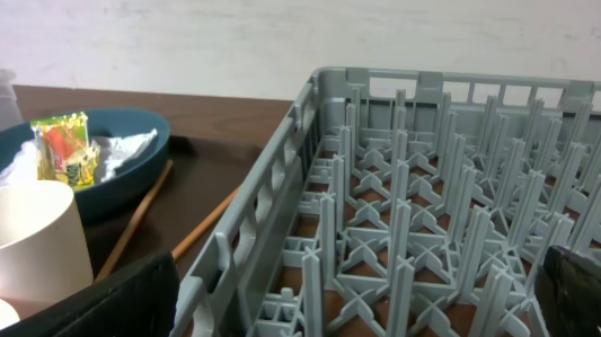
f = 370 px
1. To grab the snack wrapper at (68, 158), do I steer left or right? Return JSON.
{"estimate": "left"}
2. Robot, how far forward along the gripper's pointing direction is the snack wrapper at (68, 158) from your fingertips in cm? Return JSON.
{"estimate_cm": 28.4}
